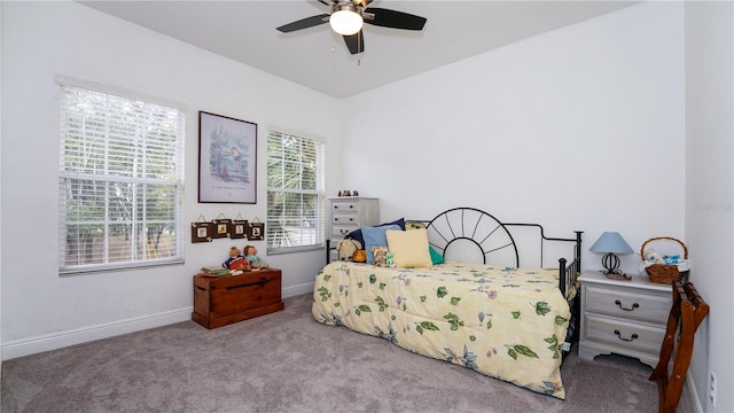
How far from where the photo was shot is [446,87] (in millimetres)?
3701

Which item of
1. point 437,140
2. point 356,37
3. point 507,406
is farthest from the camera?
point 437,140

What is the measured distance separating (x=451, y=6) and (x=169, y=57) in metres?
2.58

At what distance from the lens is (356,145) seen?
4629 millimetres

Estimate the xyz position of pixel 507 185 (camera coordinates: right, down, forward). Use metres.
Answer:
(1.38, -0.21, 3.27)

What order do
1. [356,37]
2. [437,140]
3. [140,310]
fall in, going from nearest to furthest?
[356,37]
[140,310]
[437,140]

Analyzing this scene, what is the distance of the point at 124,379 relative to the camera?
2.09m

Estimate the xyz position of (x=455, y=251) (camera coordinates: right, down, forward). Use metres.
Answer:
(0.97, 0.50, 3.62)

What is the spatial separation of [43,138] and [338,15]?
2.41 meters

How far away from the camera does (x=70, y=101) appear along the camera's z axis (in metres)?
2.61

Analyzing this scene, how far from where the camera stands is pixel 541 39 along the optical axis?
3.05 m

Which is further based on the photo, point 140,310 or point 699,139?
point 140,310

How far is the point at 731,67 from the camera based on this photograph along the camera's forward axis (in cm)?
136

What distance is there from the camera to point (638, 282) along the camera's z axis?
221 cm

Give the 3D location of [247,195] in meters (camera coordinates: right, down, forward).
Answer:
(-1.34, -0.12, 3.70)

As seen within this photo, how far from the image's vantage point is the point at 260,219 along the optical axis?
3.85m

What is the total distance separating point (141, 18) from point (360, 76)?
7.16 feet

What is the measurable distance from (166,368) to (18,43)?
8.34 ft

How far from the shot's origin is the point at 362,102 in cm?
454

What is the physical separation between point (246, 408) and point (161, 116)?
2.65 m

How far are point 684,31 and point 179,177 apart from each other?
4336mm

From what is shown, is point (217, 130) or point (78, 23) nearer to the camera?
point (78, 23)
